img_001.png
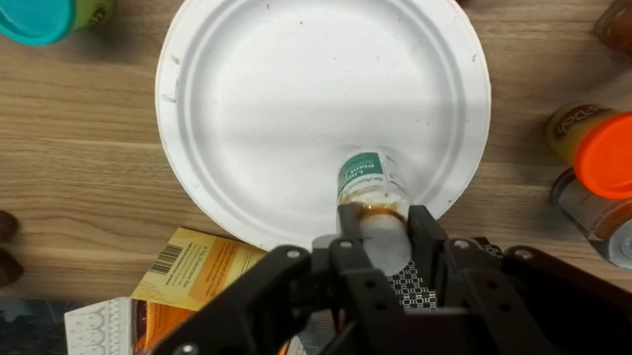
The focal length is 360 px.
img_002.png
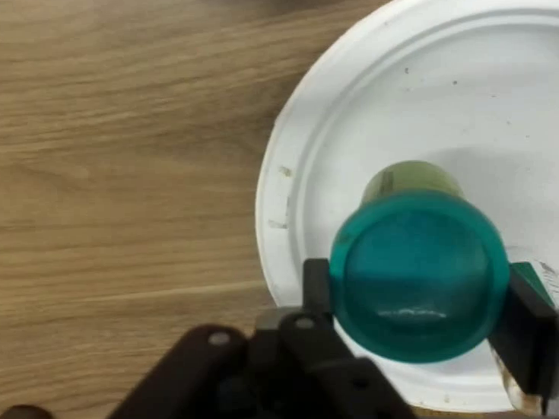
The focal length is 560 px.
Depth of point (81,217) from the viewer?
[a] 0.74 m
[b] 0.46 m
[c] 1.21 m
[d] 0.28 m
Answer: [d]
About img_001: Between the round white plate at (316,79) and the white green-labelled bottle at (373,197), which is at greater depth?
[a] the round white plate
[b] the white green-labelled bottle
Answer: [a]
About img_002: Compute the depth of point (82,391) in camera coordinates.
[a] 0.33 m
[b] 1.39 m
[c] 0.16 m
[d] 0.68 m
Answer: [a]
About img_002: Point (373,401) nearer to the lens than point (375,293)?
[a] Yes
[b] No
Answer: [a]
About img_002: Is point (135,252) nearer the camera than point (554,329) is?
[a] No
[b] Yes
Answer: [a]
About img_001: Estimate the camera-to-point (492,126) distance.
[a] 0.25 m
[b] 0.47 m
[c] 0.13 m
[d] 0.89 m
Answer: [a]
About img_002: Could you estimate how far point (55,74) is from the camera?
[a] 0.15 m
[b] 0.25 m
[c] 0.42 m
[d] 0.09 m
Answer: [b]
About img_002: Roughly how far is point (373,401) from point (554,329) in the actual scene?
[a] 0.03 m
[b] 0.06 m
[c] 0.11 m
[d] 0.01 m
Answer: [b]
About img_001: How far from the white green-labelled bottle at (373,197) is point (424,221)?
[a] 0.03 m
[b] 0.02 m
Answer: [a]
